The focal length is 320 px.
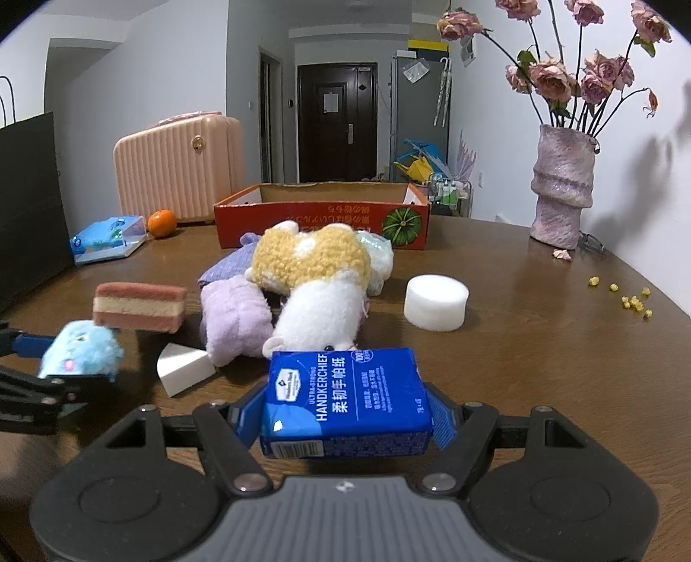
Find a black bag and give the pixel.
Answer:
[30,195]

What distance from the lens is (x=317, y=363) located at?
5.46 inches

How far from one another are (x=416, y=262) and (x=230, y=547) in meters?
0.414

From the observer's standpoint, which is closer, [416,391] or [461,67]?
[416,391]

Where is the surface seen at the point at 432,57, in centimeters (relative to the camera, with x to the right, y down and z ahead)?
(80.2, -237.3, 223.2)

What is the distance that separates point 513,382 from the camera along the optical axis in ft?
0.723

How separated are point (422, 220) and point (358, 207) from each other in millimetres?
92

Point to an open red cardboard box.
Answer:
(320,225)

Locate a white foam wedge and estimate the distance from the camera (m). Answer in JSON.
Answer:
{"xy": [182, 368], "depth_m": 0.207}

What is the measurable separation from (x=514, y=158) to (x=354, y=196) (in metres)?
0.998

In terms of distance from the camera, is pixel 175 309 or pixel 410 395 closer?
pixel 410 395

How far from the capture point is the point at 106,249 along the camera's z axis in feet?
1.476

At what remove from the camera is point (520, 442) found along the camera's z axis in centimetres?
8.1

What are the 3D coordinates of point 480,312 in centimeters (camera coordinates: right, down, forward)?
(13.7, 0.1, 31.2)

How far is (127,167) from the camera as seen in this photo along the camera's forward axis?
0.545 meters

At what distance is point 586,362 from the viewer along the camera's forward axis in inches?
9.21

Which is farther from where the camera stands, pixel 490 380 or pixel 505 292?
pixel 505 292

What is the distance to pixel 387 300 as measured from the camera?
332 mm

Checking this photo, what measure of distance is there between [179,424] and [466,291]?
0.262 m

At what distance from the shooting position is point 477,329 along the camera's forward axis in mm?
285

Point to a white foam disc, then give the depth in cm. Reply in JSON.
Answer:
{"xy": [436, 303], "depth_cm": 27.0}

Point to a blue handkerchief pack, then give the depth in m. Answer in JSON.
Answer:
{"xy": [346, 402], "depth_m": 0.120}
